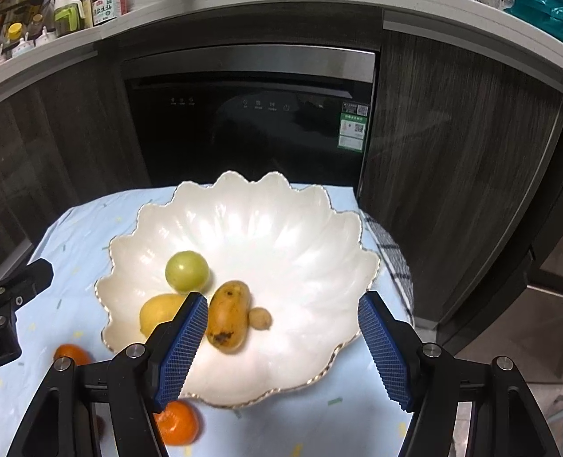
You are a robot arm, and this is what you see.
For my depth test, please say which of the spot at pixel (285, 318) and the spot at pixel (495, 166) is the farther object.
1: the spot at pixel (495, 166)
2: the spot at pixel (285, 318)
1
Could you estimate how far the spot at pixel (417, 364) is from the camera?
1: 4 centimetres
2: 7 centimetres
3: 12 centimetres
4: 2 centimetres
2
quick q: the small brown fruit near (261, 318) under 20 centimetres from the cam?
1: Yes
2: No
2
